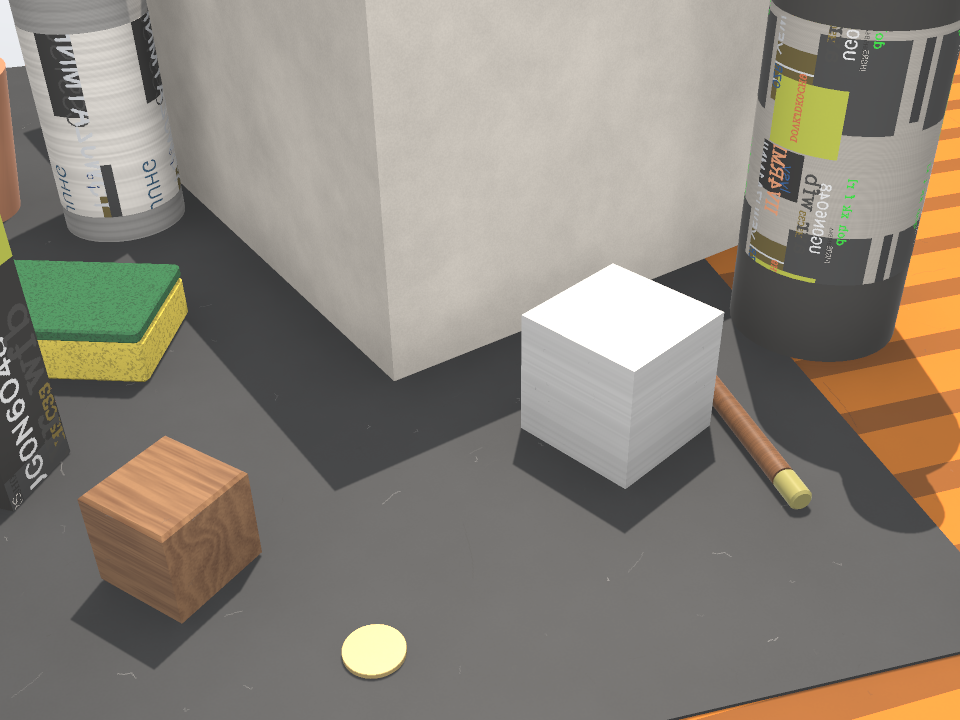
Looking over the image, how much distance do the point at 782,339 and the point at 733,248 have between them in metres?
0.103

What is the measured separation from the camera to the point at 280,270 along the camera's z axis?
0.564m

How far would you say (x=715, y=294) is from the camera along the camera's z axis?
0.543 metres

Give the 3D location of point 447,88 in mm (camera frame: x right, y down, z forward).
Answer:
(-13, -107, 430)

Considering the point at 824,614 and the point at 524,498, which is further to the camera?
the point at 524,498

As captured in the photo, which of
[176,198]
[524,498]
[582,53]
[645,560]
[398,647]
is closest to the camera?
[398,647]

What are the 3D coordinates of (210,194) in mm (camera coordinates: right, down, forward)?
(-152, -93, 619)

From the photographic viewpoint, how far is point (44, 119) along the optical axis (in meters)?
0.569

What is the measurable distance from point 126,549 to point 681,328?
0.215 meters

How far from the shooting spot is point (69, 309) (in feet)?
1.606

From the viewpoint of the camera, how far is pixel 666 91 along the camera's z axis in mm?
500

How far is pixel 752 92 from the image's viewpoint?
53.4 cm

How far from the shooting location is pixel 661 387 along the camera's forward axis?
41.3cm

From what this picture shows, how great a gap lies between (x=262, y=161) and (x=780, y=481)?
287mm

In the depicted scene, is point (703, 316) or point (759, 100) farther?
point (759, 100)

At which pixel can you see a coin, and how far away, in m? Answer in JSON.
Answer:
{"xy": [374, 651], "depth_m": 0.359}

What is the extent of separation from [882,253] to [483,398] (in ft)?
0.592

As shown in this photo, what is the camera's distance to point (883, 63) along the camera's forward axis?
1.363ft
